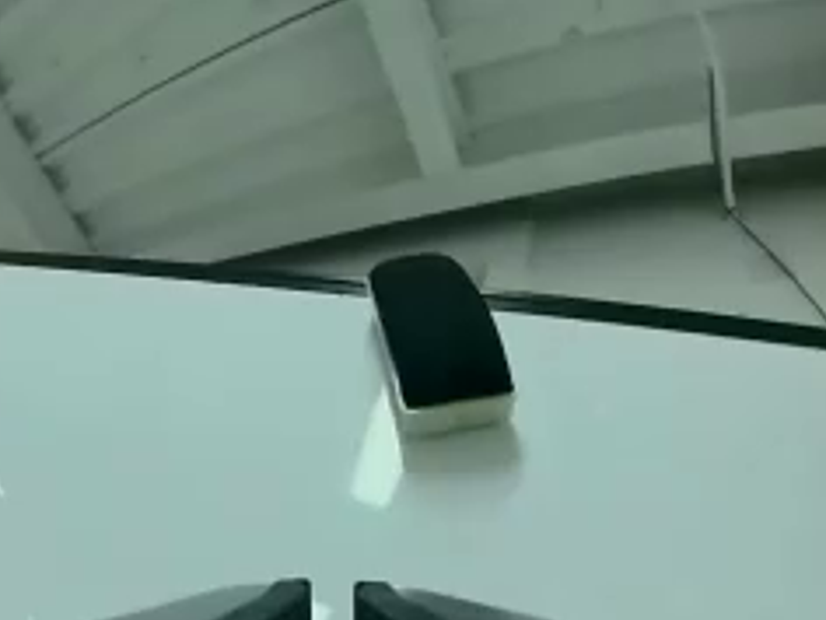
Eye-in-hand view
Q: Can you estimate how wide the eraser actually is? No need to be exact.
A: ~6 centimetres
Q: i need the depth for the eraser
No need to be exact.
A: ~24 centimetres
